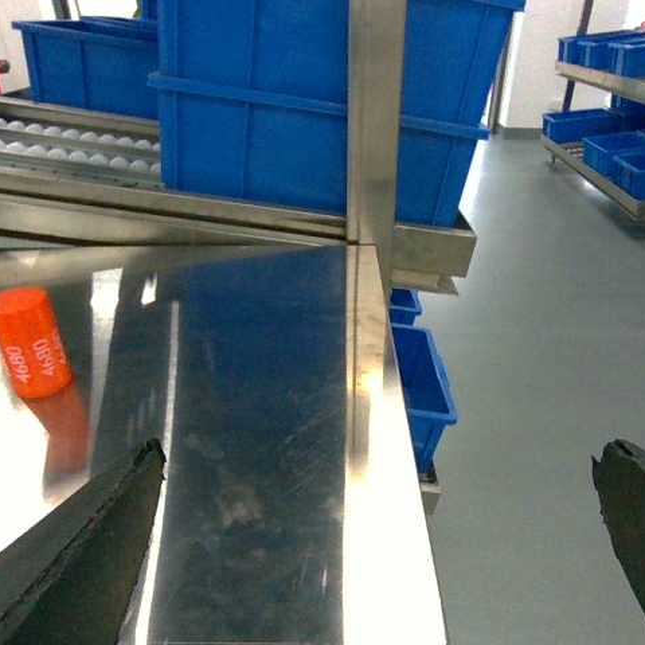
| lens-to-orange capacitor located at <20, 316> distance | 41.3 centimetres |
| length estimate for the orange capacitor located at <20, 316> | 9.1 centimetres |
